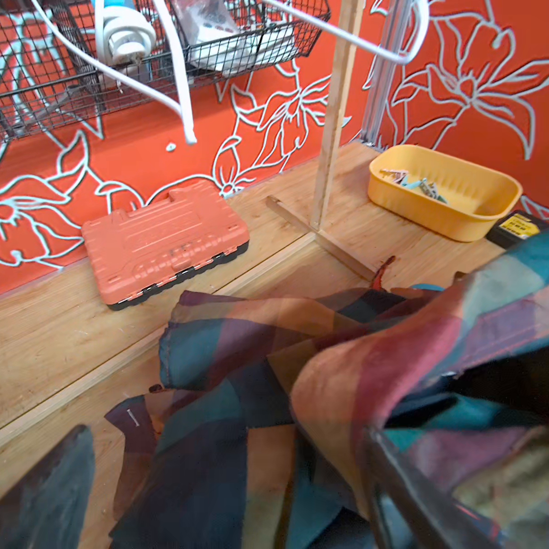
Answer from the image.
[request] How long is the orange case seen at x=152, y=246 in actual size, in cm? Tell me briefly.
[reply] around 26.2cm
